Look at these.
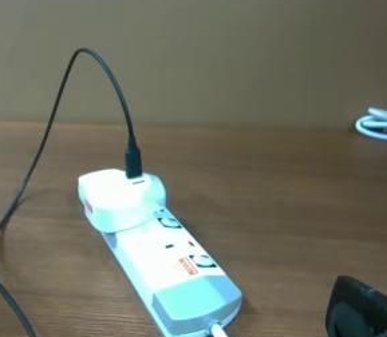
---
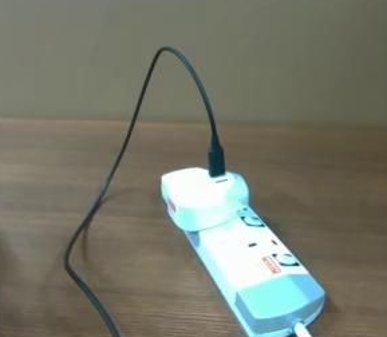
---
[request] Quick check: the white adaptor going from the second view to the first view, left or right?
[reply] Left
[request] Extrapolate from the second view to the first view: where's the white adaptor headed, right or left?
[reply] Left
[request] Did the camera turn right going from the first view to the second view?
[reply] No
